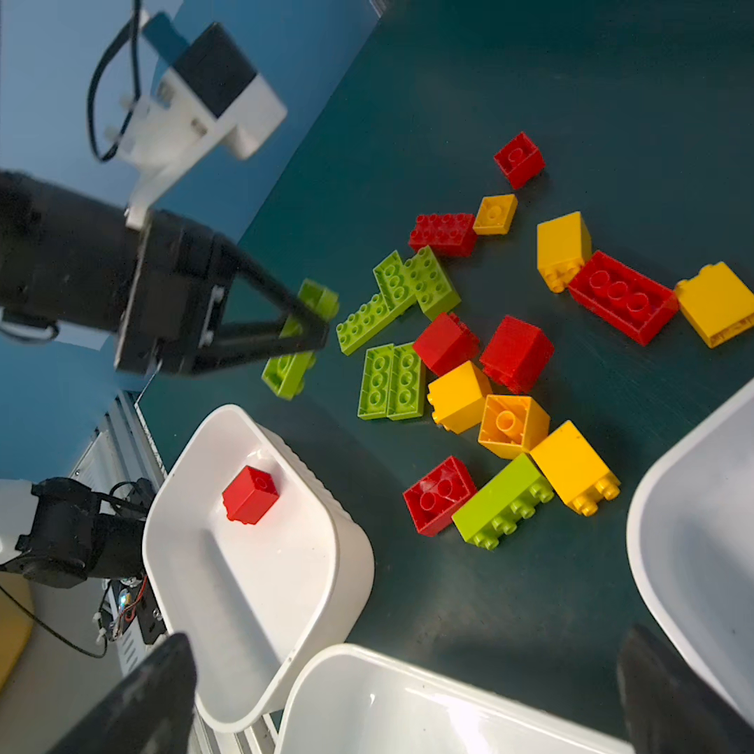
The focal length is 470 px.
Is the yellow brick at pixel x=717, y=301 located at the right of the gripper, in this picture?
Yes.

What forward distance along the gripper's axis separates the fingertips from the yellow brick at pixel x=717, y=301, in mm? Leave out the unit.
210

